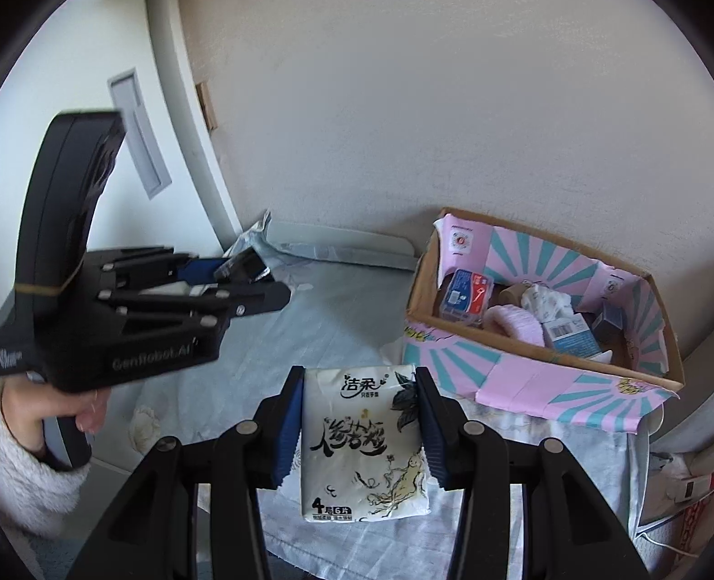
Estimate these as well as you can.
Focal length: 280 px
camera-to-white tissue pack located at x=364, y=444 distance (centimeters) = 9.1
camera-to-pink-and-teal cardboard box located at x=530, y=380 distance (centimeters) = 18.0
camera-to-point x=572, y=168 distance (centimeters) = 21.3
